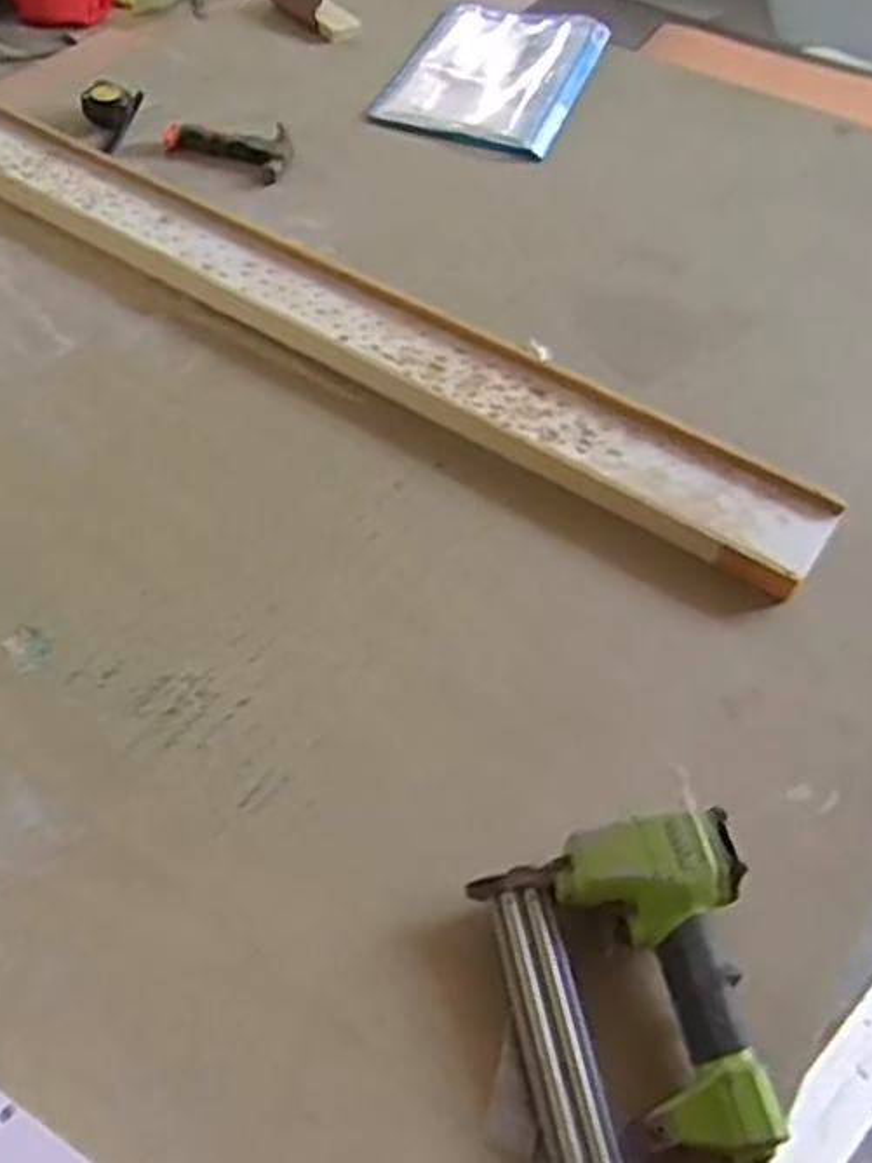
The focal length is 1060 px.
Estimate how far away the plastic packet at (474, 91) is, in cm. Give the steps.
Edges: (367, 117), (610, 30)
Physical span ≈ 36.0 cm
Apparent span = √((610 − 367)² + (117 − 30)²) = 258 px
Distance from the camera = focal length × physical span ÷ apparent span = 1060 × 36.0 ÷ 258 = 147.9 cm
